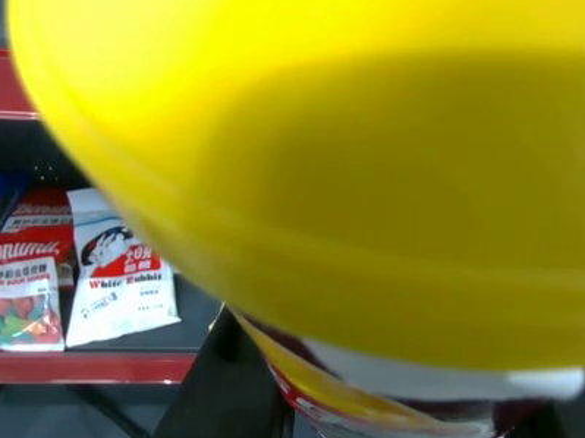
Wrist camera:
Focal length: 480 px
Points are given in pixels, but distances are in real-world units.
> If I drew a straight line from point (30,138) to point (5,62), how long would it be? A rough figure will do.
approx. 20 inches
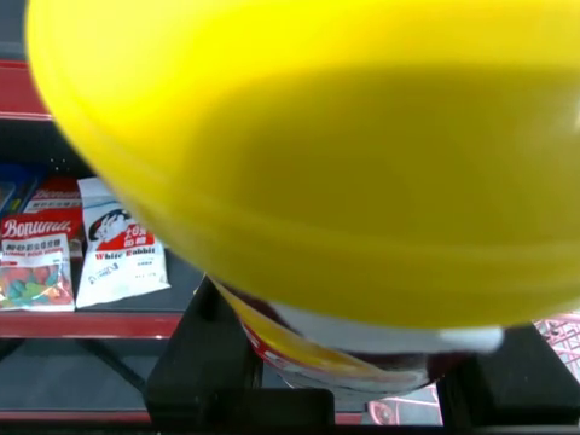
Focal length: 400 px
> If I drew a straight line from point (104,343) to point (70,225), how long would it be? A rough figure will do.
approx. 17 inches
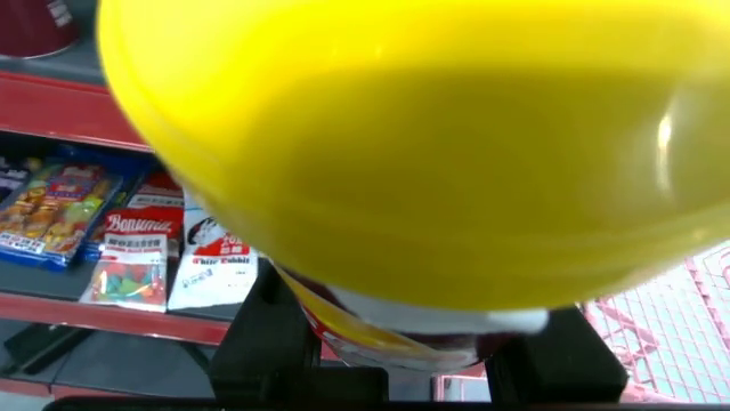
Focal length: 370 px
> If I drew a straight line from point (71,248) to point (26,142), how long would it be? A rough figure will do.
approx. 12 inches
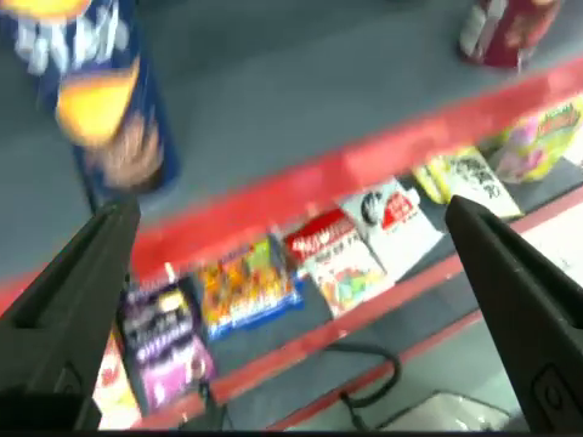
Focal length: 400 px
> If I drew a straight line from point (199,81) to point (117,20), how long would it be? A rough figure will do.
approx. 7 inches
